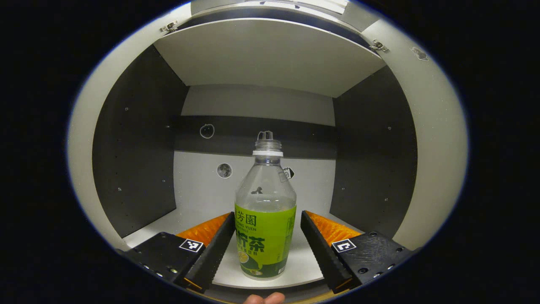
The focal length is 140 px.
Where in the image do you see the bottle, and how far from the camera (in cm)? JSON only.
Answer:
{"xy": [265, 211], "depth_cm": 10.2}

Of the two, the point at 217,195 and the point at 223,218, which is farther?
the point at 217,195

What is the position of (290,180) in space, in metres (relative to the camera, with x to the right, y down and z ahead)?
(0.054, 0.077, 0.332)

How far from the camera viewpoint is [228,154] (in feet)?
1.030

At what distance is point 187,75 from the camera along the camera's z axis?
0.251 meters

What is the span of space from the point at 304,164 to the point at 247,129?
17.5 centimetres

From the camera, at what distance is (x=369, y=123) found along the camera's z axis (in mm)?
229

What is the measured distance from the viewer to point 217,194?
307mm

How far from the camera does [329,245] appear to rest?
7.1 cm

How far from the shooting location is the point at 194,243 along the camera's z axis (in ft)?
0.215

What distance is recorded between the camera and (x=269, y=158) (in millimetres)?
128

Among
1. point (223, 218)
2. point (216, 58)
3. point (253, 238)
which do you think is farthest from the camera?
point (216, 58)

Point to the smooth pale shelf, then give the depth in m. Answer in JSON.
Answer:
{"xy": [202, 207], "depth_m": 0.300}

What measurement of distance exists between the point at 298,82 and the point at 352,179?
313 mm

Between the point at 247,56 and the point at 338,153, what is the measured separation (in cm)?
36.5

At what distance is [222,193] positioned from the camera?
31.0 centimetres

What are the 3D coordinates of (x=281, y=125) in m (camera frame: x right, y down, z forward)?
(0.031, -0.081, 0.334)

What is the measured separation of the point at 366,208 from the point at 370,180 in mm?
69

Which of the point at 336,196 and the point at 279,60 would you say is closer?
the point at 279,60
